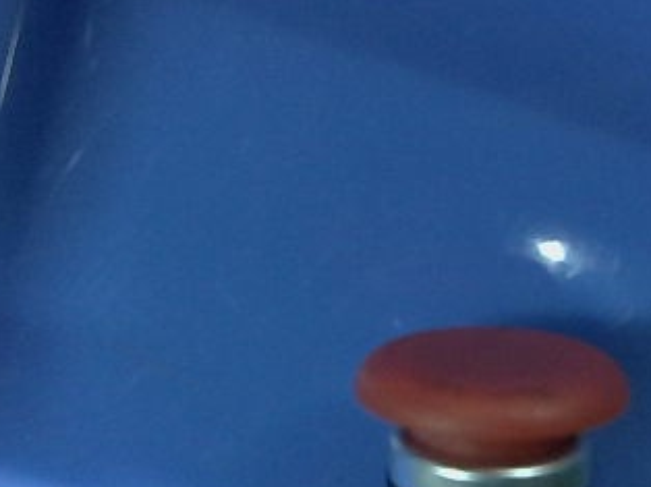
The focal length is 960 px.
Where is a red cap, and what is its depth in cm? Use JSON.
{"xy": [484, 396], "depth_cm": 12.7}
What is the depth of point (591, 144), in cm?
16.1
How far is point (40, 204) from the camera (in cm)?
16.3
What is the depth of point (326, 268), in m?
0.166
